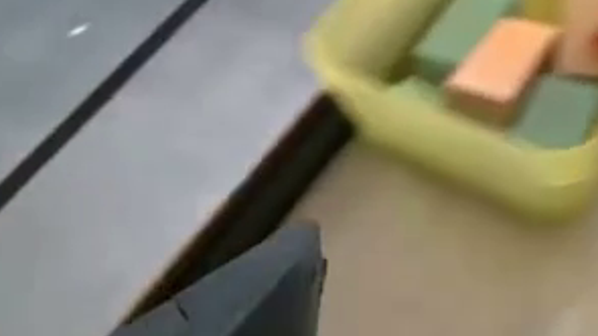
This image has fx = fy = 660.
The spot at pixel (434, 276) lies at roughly 26.5 cm from the camera.
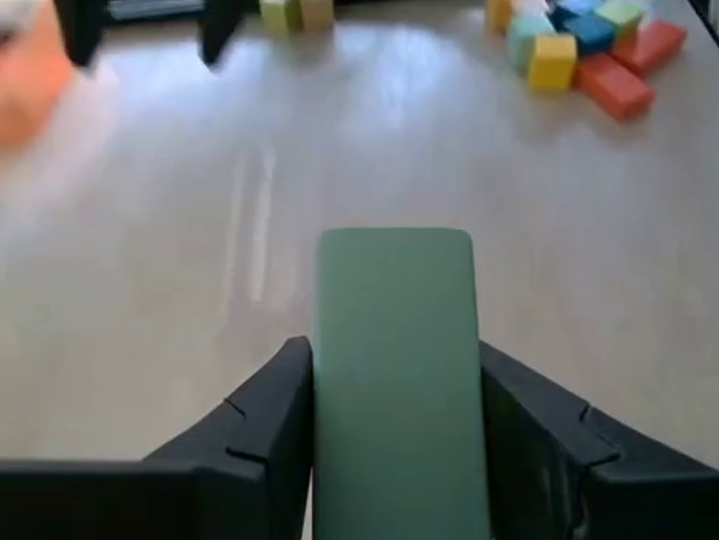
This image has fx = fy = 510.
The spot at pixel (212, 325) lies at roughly 32.2 cm from the camera.
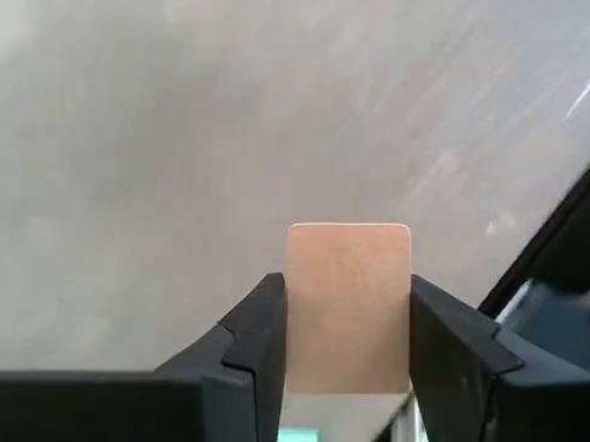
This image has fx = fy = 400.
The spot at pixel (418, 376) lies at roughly 8.6 cm from the camera.
